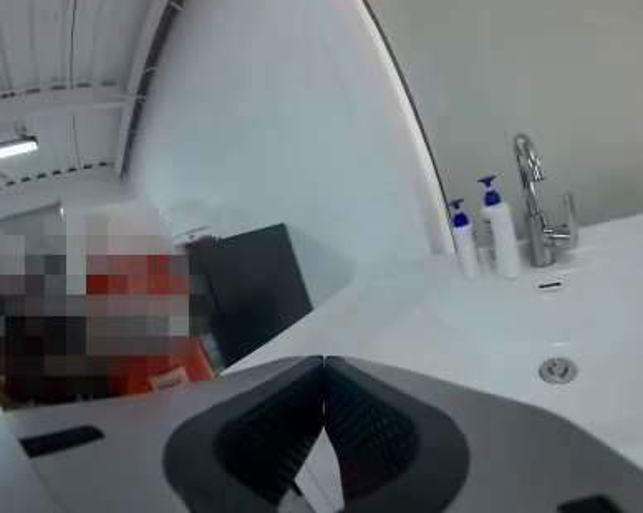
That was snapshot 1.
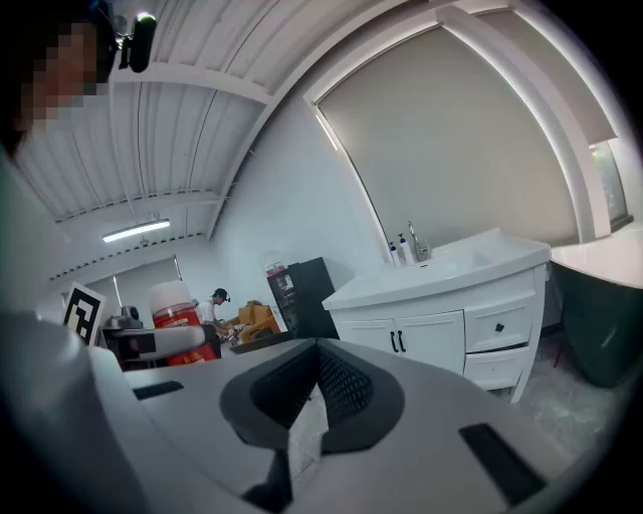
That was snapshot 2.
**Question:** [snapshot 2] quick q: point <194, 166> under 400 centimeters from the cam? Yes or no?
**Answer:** yes

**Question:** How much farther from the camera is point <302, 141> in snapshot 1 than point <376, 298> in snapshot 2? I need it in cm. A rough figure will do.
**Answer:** 14 centimeters

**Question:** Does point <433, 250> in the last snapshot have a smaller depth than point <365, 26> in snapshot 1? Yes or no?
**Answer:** no

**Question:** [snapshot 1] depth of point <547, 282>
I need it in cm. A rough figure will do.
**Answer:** roughly 36 centimeters

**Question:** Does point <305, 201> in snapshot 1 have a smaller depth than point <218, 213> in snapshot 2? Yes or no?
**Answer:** yes

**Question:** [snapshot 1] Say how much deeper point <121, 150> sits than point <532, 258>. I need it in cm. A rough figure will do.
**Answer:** roughly 210 centimeters

